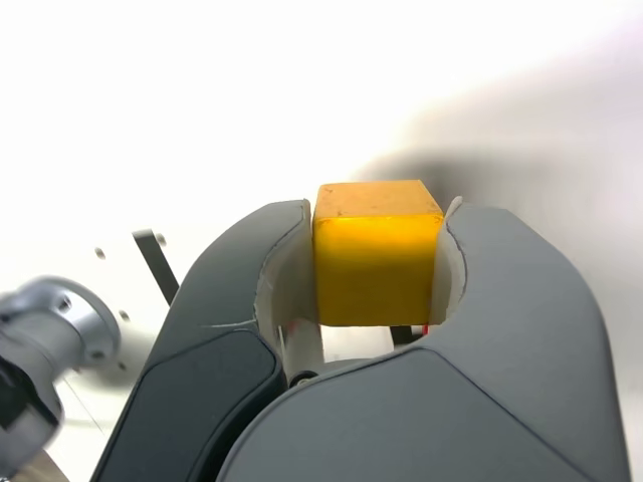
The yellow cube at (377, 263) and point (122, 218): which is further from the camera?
point (122, 218)
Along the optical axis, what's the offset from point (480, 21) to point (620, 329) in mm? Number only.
72
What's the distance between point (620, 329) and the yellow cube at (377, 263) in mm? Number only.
281
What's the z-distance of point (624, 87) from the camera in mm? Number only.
223
